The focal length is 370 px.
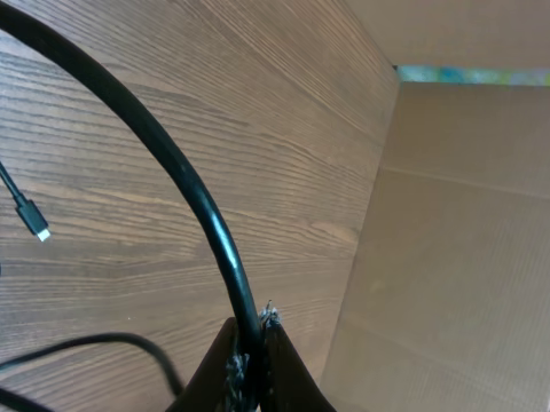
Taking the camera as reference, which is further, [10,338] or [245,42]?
[245,42]

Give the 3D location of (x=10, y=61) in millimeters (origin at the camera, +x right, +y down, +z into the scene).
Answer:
(-201, -111, 272)

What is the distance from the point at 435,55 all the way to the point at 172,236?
63.9cm

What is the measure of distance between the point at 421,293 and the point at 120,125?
73.0 cm

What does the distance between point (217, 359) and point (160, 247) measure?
1.251 feet

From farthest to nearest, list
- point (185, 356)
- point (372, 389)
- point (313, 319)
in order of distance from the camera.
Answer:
1. point (372, 389)
2. point (313, 319)
3. point (185, 356)

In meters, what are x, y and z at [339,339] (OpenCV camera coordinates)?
(0.160, 0.333, 0.933)

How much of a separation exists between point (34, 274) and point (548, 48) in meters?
0.811

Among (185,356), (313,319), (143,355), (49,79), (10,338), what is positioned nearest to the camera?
(49,79)

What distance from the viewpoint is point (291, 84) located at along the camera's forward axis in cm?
56.2

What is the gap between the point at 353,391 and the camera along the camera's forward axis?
90.4cm

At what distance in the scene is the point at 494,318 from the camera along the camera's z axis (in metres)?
0.762

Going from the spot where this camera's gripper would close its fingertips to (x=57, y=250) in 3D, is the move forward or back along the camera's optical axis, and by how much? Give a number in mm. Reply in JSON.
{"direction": "forward", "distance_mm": 238}

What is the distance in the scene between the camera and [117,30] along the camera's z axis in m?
0.333

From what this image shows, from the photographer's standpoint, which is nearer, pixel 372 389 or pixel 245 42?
pixel 245 42

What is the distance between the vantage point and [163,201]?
0.418 m

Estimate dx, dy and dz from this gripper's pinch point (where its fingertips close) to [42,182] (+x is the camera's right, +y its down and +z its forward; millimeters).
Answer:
(-195, -54, 215)

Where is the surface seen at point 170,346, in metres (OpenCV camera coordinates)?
(-0.137, 0.183, 0.478)

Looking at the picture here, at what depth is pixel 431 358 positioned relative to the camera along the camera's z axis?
2.684ft

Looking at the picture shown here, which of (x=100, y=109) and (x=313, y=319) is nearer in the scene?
(x=100, y=109)

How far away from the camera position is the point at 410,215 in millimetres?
866

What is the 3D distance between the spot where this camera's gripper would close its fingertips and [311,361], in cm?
82.2

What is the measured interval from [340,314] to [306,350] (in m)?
0.157

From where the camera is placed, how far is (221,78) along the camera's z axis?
1.469 feet

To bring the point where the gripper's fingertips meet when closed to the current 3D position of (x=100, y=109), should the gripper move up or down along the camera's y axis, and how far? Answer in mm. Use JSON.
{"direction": "up", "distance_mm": 124}

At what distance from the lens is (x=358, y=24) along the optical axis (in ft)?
2.232

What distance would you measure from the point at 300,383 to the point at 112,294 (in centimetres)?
38.1
